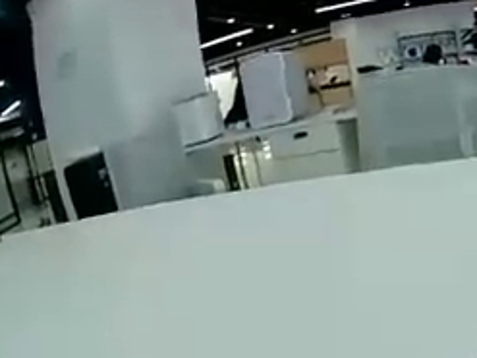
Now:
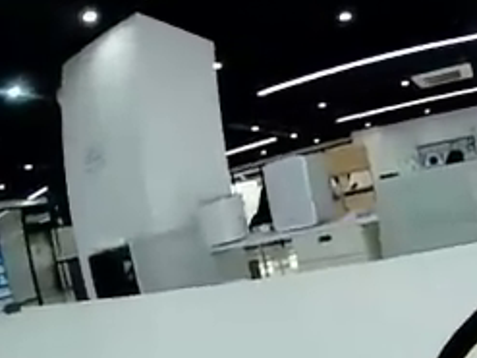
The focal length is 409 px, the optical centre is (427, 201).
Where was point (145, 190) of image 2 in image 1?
[119, 95]
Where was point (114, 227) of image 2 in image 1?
[89, 135]
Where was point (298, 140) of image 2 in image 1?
[274, 31]
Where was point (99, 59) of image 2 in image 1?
out of view
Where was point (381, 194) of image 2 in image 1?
[359, 91]
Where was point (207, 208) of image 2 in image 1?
[182, 107]
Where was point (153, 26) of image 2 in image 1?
out of view
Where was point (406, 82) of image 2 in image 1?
out of view
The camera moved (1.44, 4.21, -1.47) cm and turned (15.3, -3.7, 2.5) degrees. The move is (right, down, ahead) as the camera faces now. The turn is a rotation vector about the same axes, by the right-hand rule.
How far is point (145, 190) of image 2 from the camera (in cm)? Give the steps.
Same point in image 1: (119, 95)
Lens distortion: too large to triangulate
Depth by eye ≈ 217.5 cm
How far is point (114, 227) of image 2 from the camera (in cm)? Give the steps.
Same point in image 1: (89, 135)
Lens distortion: too large to triangulate
Depth by eye ≈ 220.4 cm
